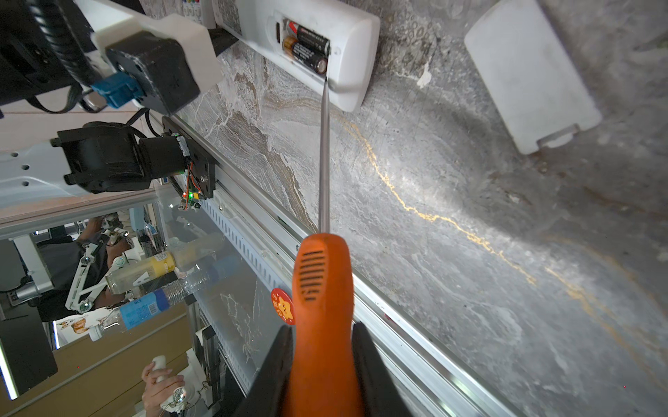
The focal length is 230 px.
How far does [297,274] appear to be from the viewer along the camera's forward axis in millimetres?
83

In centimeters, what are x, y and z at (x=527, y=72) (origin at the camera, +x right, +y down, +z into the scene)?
(8.6, -5.1, 9.5)

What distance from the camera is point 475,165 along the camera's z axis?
0.12 metres

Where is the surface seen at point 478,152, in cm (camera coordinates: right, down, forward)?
(8.3, -2.5, 12.0)

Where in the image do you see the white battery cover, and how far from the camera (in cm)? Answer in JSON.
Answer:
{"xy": [527, 72], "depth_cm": 9.5}

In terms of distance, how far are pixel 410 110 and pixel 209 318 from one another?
69.2 centimetres

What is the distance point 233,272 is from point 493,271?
38.2cm

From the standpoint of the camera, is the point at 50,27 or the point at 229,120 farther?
the point at 229,120

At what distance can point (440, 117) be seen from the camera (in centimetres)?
12.9

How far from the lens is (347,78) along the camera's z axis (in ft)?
0.46

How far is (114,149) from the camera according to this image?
315 millimetres

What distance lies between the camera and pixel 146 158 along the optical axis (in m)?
0.35

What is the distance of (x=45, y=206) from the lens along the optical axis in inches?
21.08

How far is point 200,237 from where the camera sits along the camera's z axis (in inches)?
19.60

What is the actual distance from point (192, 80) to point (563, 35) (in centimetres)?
17.7

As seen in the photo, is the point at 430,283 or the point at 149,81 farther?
the point at 430,283

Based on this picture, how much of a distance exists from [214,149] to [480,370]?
0.37 m

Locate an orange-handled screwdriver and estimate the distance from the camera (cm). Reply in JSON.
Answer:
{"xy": [322, 281], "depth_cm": 7.7}

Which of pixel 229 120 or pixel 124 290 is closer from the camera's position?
pixel 229 120
